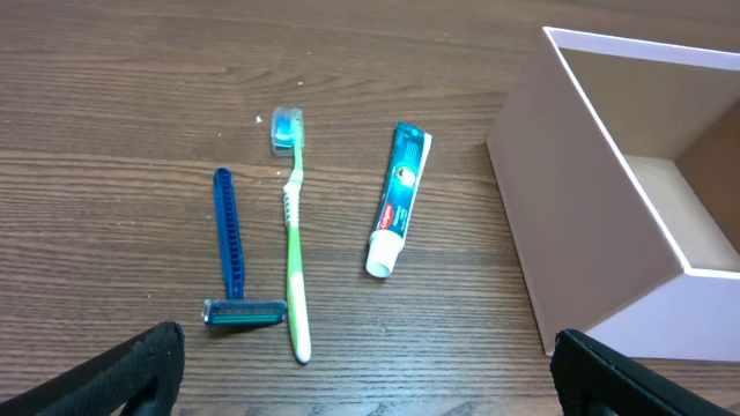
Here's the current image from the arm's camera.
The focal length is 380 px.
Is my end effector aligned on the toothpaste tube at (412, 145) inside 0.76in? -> no
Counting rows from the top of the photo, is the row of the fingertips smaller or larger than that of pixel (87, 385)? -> smaller
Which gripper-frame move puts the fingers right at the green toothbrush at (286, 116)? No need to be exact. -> left 3in; up 0in; forward 9in
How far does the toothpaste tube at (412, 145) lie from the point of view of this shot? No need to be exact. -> about 12in
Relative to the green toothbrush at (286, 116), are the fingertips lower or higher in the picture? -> lower
